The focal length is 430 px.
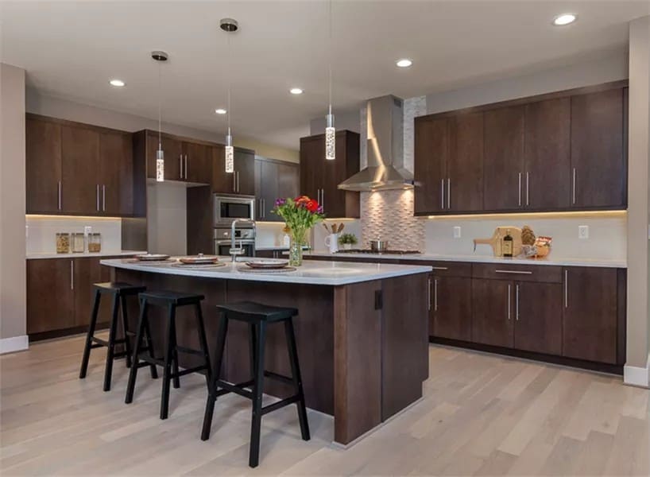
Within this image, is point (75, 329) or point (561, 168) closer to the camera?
point (561, 168)

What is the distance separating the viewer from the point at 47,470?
2.06 metres

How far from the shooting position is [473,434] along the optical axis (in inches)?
96.3

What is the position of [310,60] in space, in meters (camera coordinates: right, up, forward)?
(-0.14, 1.66, 3.99)

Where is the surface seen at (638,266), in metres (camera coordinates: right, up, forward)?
(2.40, -0.22, 3.29)

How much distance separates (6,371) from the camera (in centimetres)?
354

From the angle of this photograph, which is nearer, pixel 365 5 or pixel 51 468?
pixel 51 468

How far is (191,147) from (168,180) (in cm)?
59

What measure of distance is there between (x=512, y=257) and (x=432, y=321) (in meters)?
1.02

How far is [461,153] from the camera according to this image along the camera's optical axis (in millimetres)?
4531

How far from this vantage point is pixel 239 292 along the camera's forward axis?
3092mm

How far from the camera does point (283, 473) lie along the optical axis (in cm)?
204

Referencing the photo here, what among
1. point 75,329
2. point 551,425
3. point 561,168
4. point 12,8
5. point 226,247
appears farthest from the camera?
point 226,247

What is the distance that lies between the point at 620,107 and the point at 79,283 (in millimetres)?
5577

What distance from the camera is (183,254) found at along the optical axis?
646cm

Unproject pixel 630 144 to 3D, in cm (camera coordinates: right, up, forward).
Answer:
(237, 73, 333)

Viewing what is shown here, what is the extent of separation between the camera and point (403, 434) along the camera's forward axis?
8.02 feet

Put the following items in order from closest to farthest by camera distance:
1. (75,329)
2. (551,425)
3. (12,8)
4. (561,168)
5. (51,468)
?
(51,468)
(551,425)
(12,8)
(561,168)
(75,329)

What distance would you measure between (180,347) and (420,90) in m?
3.76

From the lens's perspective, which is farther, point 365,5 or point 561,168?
point 561,168

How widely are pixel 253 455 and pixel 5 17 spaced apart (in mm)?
3504

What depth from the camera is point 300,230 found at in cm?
306

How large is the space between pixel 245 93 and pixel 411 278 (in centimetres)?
323
